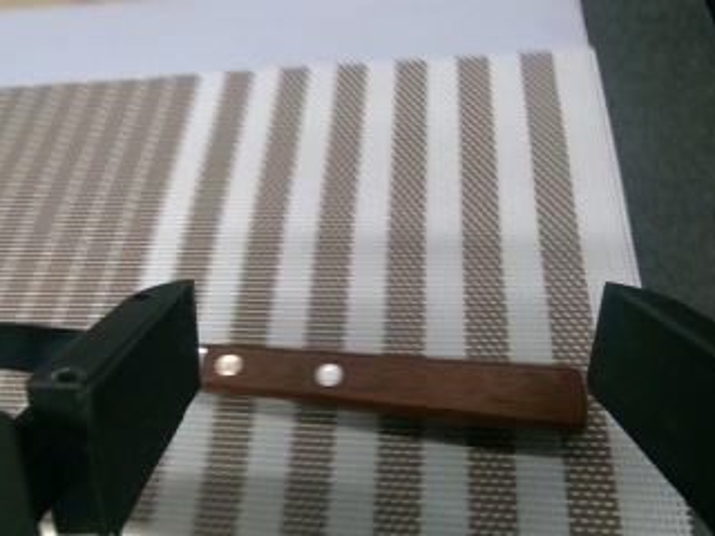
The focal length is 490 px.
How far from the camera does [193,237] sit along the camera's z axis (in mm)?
159

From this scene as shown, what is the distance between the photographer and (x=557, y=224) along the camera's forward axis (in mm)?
149

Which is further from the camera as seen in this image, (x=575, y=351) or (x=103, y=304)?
(x=103, y=304)

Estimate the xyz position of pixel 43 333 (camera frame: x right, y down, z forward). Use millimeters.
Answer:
(-97, 20, 146)

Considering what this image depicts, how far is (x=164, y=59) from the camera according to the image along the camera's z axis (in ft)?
0.660

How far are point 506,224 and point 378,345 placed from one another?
5.5 centimetres

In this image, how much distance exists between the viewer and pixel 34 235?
166 mm

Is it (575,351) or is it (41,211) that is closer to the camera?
(575,351)

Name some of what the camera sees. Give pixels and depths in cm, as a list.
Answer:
- brown wooden handle [398, 387]: 11.0 cm
- striped placemat [376, 190]: 16.0 cm

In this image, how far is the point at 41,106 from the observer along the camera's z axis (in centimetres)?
19.6

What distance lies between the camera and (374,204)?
0.158m

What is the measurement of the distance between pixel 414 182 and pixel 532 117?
48 mm

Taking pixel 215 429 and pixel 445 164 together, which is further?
pixel 445 164

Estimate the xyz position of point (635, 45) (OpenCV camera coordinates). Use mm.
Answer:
(581, -465, 1023)

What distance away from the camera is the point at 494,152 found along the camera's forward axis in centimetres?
16.3

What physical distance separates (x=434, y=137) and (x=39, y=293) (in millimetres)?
142

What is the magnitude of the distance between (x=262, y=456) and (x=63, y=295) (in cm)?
8.6

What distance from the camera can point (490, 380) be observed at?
120 mm
